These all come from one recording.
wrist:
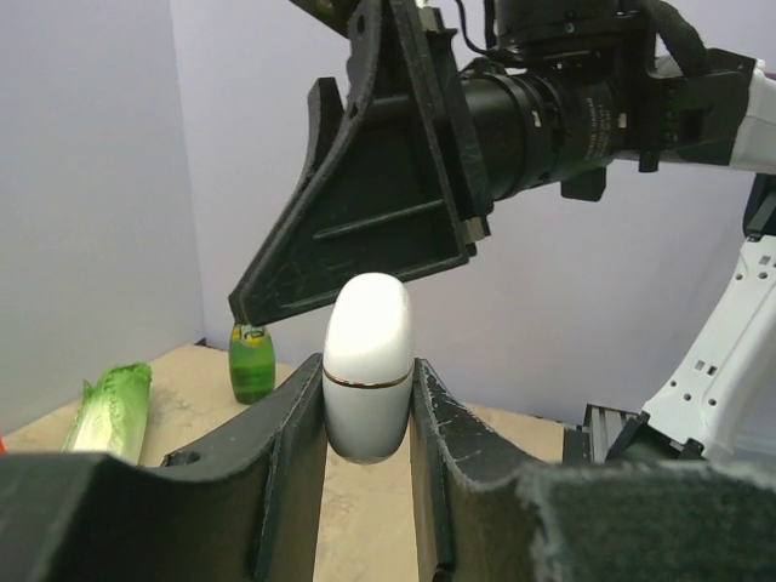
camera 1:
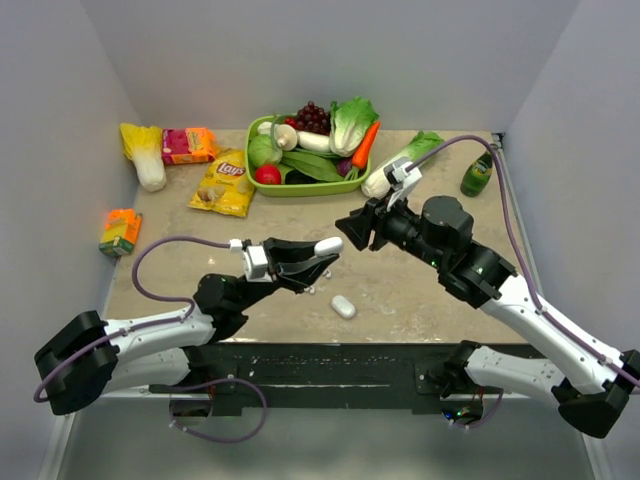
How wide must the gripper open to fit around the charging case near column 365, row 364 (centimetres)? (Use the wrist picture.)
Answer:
2.2 cm.
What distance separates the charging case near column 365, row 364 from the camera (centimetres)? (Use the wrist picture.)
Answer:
10.7 cm.
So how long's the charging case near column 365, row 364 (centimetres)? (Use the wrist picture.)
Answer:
4.9 cm.
